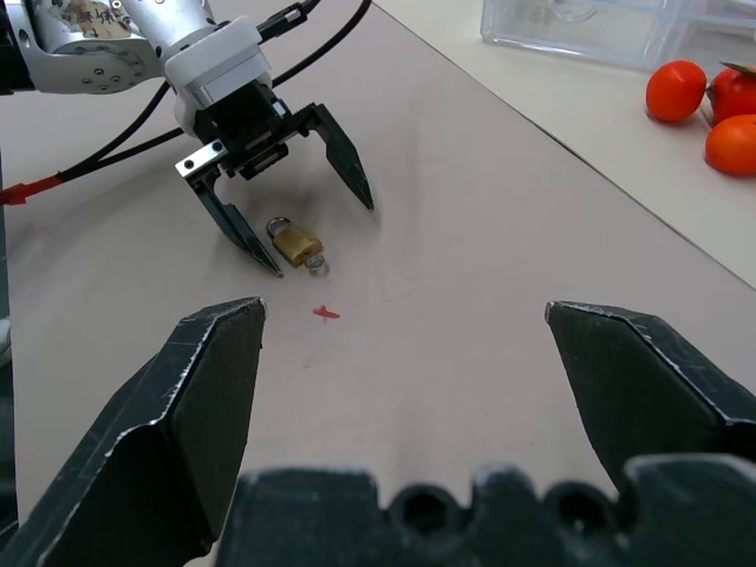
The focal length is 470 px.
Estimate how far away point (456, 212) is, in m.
0.298
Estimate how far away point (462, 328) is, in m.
0.245
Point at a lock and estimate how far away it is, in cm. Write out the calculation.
Position in the image: (295, 243)
Edges: (284, 258), (310, 232)
Span in the image = √((310 − 284)² + (258 − 232)²) = 37 px
Real span ≈ 2.3 cm
Distance = focal length × real span ÷ span in the image = 470 × 2.3 ÷ 37 = 29.2 cm
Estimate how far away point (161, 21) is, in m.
0.250
